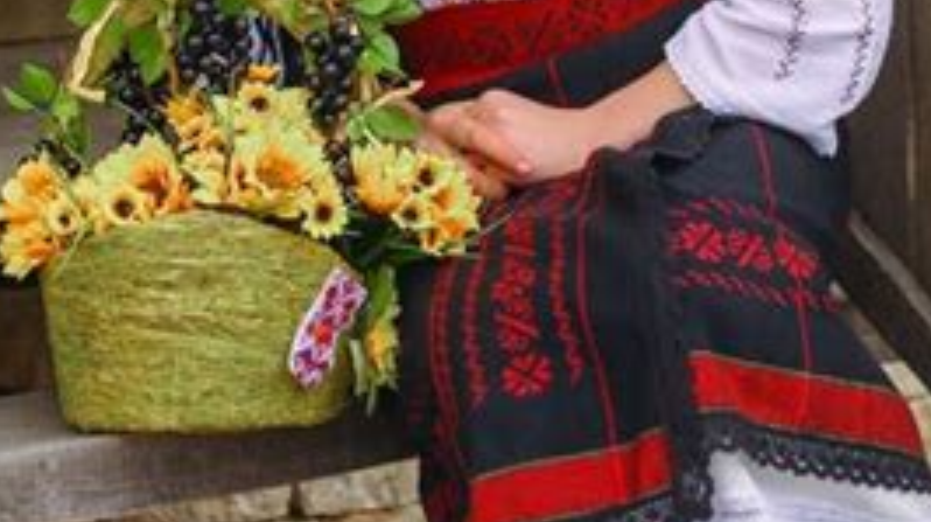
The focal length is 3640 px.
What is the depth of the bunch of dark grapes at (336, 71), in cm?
336.5
